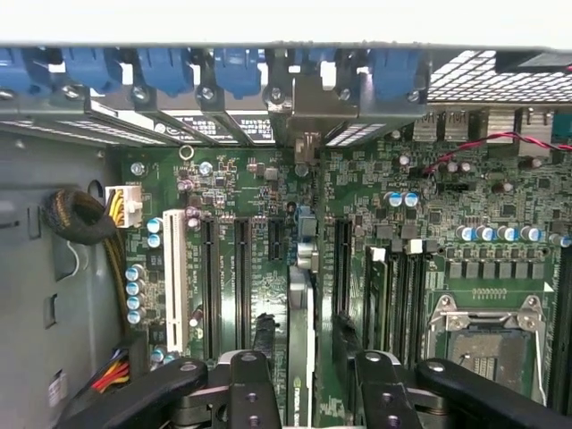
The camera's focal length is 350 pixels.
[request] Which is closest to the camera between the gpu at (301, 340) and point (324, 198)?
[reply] The gpu at (301, 340) is nearer the lens.
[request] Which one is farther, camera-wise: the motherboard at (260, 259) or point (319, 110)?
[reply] The motherboard at (260, 259) is more distant.
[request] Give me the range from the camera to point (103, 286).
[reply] I'd say 0.207 meters.
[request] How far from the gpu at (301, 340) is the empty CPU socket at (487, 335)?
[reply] roughly 0.143 meters
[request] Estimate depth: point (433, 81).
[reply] It's roughly 0.142 meters from the lens.
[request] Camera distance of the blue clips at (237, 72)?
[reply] It's 0.092 meters away.
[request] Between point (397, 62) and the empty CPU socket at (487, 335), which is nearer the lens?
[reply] Looks like point (397, 62).
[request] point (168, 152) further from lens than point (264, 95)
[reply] Yes
